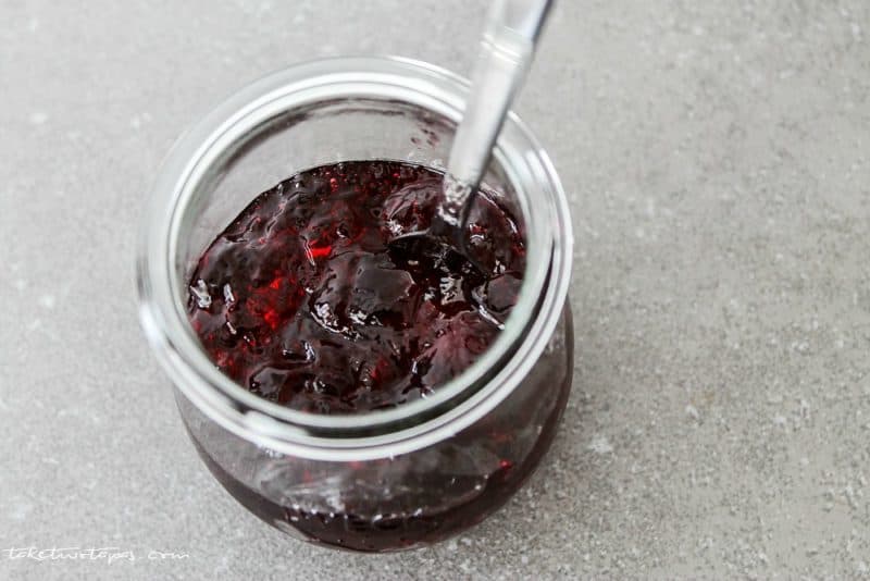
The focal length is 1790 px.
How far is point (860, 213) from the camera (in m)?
0.455
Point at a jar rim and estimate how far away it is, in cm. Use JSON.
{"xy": [378, 422], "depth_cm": 34.5}
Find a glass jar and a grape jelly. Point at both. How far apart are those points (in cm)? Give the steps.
Glass jar: at (407, 441), depth ~ 34.9 cm
Grape jelly: at (369, 350), depth ~ 36.6 cm
Difference across the image ~ 1.9 cm
Depth difference = 36.6 - 34.9 = 1.7 cm
Total distance = sqrt(difference across the image**2 + depth difference**2) = sqrt(1.9**2 + 1.7**2) = 2.5 cm
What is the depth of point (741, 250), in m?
0.449
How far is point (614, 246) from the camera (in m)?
0.450
